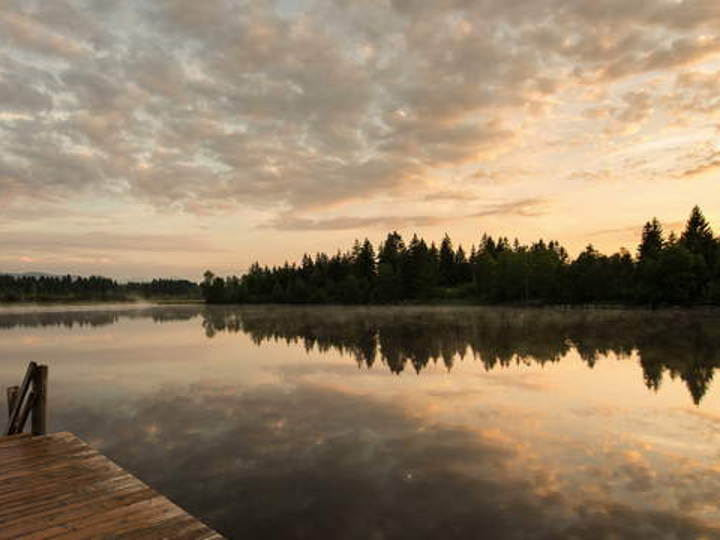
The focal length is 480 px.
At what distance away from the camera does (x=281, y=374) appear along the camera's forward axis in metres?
25.4

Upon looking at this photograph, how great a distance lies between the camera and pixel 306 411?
17376mm

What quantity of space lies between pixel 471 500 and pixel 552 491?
1.91m

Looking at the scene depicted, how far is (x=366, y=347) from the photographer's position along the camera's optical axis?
3665 cm

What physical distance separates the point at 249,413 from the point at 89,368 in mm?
15768

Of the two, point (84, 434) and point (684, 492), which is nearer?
point (684, 492)

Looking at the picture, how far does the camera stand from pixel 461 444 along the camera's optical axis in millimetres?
13794

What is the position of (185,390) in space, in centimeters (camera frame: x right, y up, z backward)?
(-786, -543, -2116)

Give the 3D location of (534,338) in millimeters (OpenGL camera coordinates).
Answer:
(15110, -5994, -43059)

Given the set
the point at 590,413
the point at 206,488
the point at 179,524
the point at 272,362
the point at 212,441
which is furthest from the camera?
the point at 272,362

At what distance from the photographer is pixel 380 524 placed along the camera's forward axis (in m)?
8.92

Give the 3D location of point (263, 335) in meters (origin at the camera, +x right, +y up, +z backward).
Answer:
(-9.86, -6.64, -48.23)

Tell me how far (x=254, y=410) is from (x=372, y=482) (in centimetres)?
793

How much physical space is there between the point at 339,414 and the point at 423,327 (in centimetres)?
3802

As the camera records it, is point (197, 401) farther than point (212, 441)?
Yes

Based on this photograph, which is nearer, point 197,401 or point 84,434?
point 84,434

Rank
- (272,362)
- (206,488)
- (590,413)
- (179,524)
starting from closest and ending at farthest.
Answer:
(179,524) → (206,488) → (590,413) → (272,362)

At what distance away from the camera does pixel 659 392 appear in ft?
68.3

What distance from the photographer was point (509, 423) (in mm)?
16022

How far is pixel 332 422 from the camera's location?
52.4 feet

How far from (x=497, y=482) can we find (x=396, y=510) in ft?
9.26

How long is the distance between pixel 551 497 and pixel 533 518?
1186 millimetres

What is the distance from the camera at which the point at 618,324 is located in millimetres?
58441
